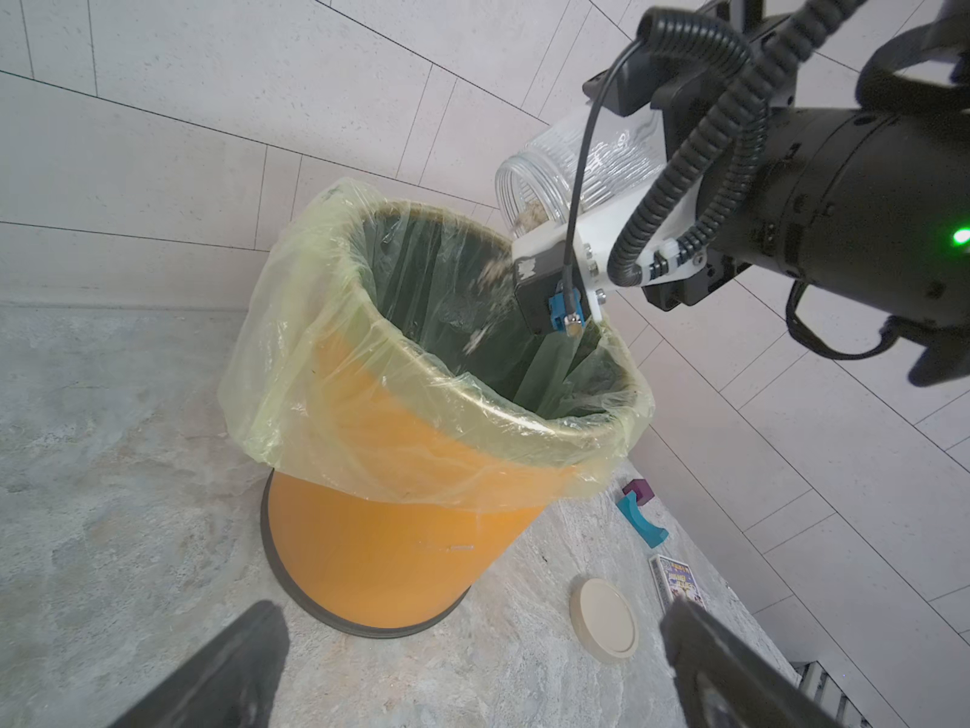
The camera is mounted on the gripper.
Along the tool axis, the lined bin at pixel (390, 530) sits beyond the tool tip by 5.0 inches.
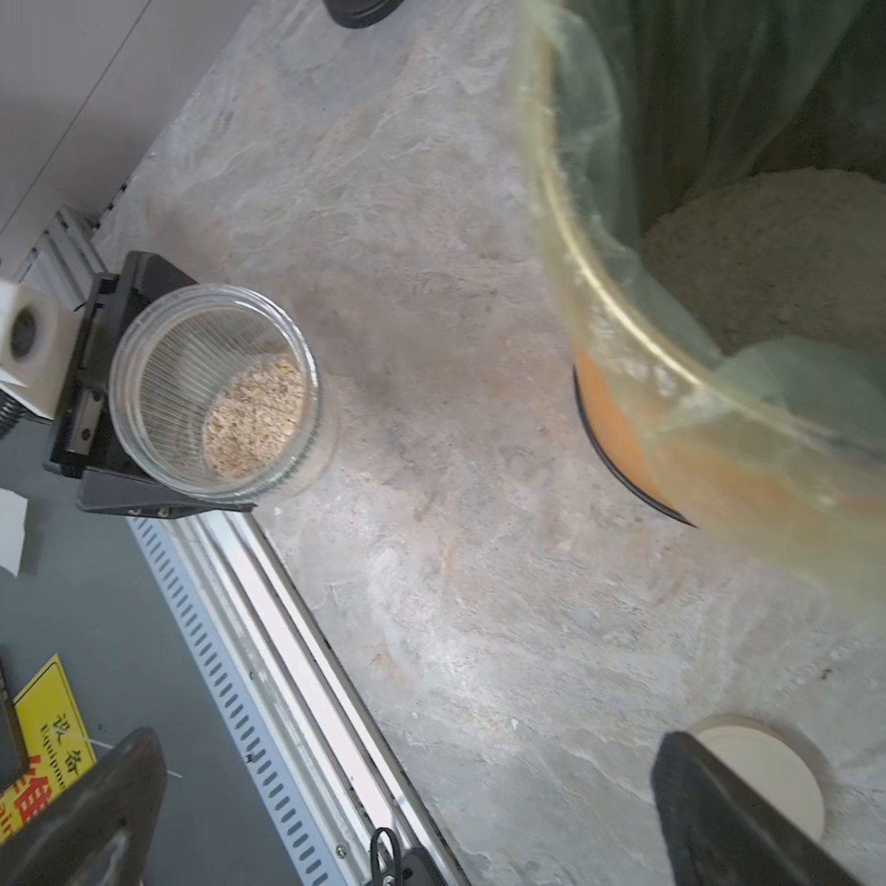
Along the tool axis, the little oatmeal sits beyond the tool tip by 7.1 inches.
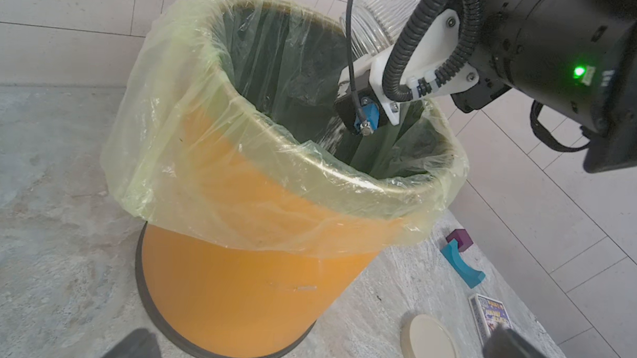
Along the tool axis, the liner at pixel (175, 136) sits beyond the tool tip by 5.2 inches.
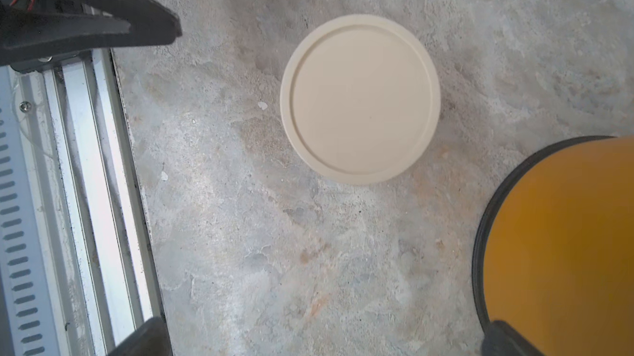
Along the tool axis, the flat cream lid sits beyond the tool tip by 3.6 inches.
